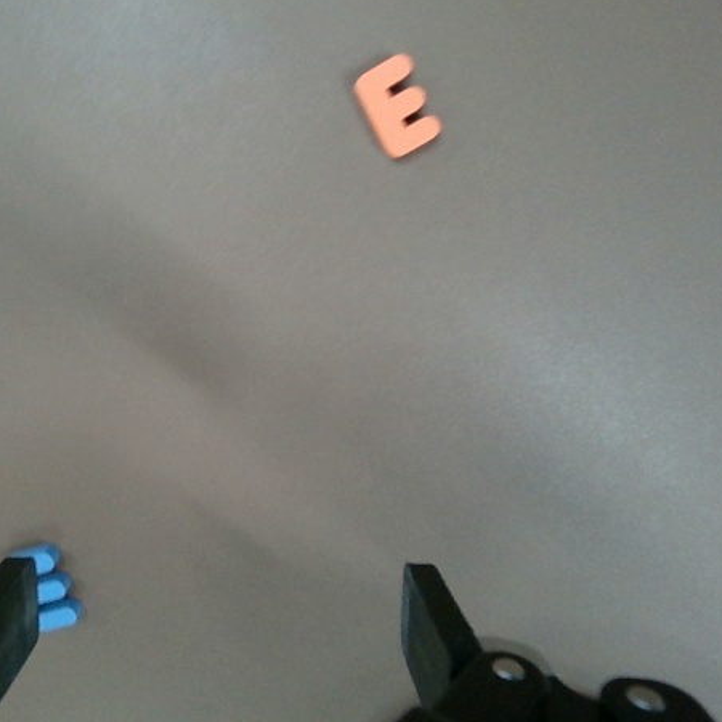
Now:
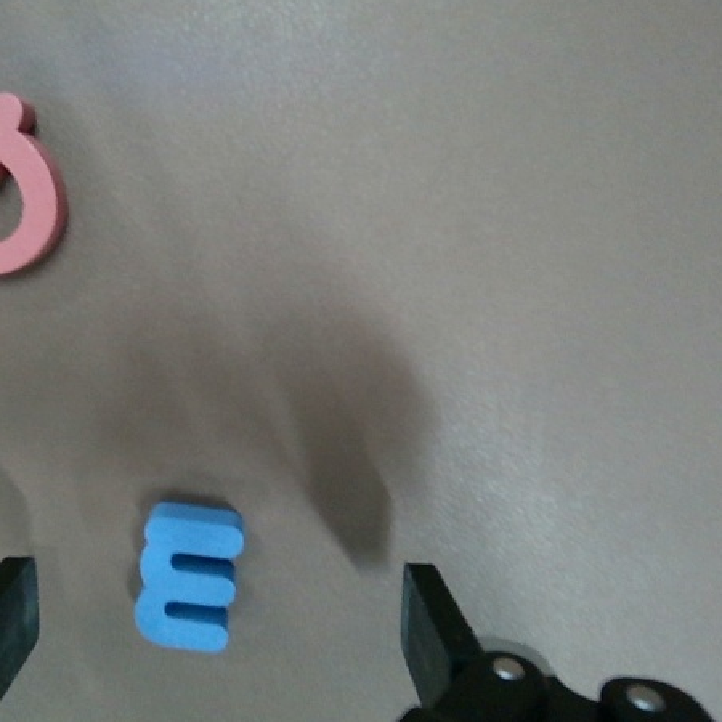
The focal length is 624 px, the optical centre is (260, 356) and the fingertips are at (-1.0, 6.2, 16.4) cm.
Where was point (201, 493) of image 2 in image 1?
[27, 540]
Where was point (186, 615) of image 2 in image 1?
[47, 609]
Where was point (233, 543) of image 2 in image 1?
[47, 562]
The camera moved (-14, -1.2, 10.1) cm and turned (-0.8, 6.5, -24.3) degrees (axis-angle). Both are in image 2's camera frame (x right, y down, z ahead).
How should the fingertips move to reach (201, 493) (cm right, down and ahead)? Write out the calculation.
Same point in image 1: (27, 540)
Lens distortion: small
Without the rotation = (27, 540) rotated by (0.8, -6.5, 24.3) degrees = (-113, 408)
Shift in x = -113 - 201 = -314 px
Pixels from centre = -113 - 260 = -373 px
Depth = (focal length * move right - pixels from centre * move ahead) / shift = (624 * (-14) - (-373) * 10.1) / (-314) = (-8736 - (-3767.3)) / (-314) = -4968.7 / (-314) = 15.8 cm
Right of the camera = (x - centre x) * depth / focal length = (201 - 260) * 15.8 / 624 = -1.5 cm
Down from the camera = (y - centre y) * depth / focal length = (493 - 356) * 15.8 / 624 = 3.5 cm
Offset = (right, down, depth) - fingertips = (-1.5, 3.5, 15.8) - (-1.0, 6.2, 16.4) = (-0.5, -2.7, -0.6) cm
Would the fingertips close on that exact spot? no
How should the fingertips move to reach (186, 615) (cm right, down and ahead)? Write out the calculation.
Same point in image 1: (47, 609)
Lens distortion: small
Without the rotation = (47, 609) rotated by (0.8, -6.5, 24.3) degrees = (-122, 482)
Shift in x = -122 - 186 = -308 px
Pixels from centre = -122 - 260 = -382 px
Depth = (focal length * move right - pixels from centre * move ahead) / shift = (624 * (-14) - (-382) * 10.1) / (-308) = (-8736 - (-3858.2)) / (-308) = -4877.8 / (-308) = 15.8 cm
Right of the camera = (x - centre x) * depth / focal length = (186 - 260) * 15.8 / 624 = -1.9 cm
Down from the camera = (y - centre y) * depth / focal length = (615 - 356) * 15.8 / 624 = 6.6 cm
Offset = (right, down, depth) - fingertips = (-1.9, 6.6, 15.8) - (-1.0, 6.2, 16.4) = (-0.9, 0.4, -0.6) cm
Would the fingertips close on that exact spot? yes
